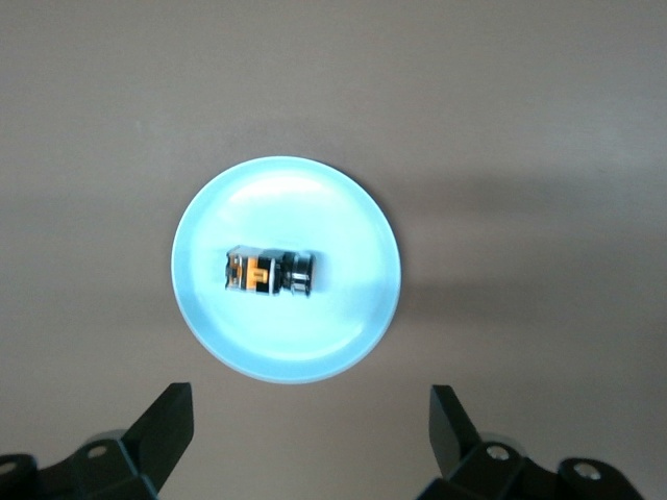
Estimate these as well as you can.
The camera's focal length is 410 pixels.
From the gripper, is the orange switch at pixel (269,271) toward the right or left edge of the image? left
Ignoring horizontal offset, is the blue plate at pixel (314,349) down or up from the orange switch at pixel (269,271) in the frame? down
